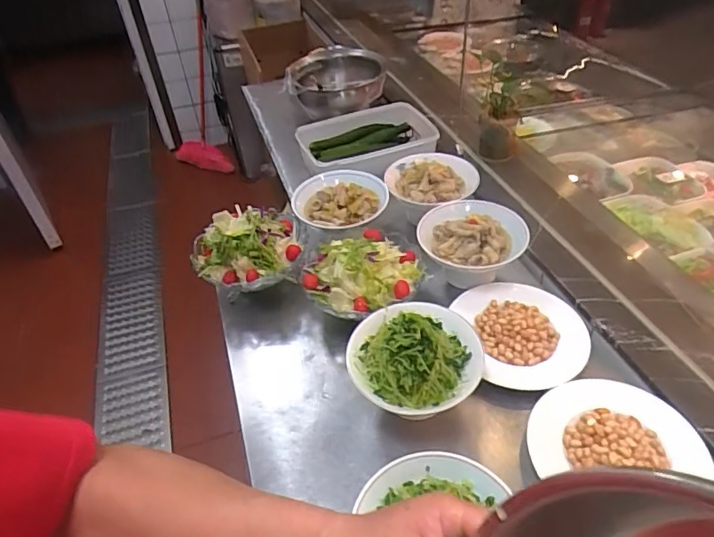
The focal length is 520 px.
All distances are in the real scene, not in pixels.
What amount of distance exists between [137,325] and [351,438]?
1.665 metres

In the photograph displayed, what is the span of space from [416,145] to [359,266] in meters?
0.485

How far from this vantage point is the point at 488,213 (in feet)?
3.281

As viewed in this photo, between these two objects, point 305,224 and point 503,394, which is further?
point 305,224

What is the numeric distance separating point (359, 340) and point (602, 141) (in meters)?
1.609

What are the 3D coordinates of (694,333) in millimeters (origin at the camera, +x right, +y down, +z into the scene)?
(567, 110, 865)

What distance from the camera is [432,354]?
28.06 inches

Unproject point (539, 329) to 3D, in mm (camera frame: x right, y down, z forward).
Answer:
(303, 101, 856)

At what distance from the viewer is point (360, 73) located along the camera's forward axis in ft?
5.209

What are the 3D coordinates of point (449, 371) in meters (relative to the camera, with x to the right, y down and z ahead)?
(0.133, 0.147, 0.741)

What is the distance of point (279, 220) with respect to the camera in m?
1.060

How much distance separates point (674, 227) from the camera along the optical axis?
1290 millimetres

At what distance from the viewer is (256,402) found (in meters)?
0.867

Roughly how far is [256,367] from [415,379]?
0.336 metres

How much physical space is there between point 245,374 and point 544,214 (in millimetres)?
722

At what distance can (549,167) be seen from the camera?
4.732 feet

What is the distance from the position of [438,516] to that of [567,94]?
221.0cm

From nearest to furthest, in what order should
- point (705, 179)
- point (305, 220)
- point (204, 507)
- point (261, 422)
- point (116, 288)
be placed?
1. point (204, 507)
2. point (261, 422)
3. point (305, 220)
4. point (705, 179)
5. point (116, 288)

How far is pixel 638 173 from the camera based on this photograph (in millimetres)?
1738

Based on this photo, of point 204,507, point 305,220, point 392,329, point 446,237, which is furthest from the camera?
point 305,220

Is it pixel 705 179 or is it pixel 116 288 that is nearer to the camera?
pixel 705 179

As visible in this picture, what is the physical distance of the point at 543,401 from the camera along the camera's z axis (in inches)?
30.88

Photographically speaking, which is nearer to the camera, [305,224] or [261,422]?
[261,422]
